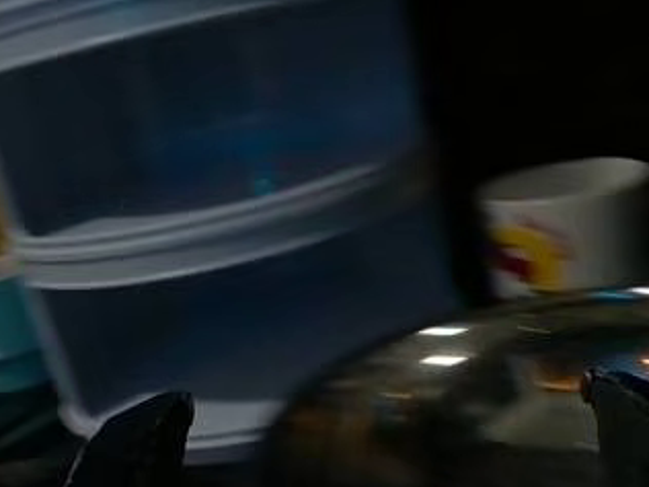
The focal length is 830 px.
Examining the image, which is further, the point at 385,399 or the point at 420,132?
the point at 420,132

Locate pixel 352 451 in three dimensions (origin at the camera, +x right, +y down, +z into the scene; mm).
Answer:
(8, 58, 233)

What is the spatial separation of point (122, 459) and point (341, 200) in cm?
30.6

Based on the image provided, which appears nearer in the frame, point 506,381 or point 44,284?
point 506,381

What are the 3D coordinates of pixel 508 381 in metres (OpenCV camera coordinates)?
(0.055, 0.041, 0.249)

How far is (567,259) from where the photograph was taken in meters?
0.403

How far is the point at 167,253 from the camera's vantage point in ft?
1.230

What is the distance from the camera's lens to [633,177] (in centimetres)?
42.4

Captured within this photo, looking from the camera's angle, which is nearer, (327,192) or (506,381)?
(506,381)

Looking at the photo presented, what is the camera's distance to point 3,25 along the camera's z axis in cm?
37.6

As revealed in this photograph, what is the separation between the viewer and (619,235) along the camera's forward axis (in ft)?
1.331

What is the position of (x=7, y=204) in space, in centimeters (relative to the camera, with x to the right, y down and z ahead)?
(-15.8, -2.0, 41.5)

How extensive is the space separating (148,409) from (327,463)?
139 mm

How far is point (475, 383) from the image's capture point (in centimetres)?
25.1

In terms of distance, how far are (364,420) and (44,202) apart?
25.0cm

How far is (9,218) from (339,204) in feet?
0.552

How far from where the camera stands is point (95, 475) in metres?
0.080

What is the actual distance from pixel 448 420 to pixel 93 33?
0.232 m

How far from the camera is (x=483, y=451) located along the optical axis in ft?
0.752

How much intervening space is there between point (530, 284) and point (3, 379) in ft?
1.142

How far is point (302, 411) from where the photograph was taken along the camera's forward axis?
0.825 ft
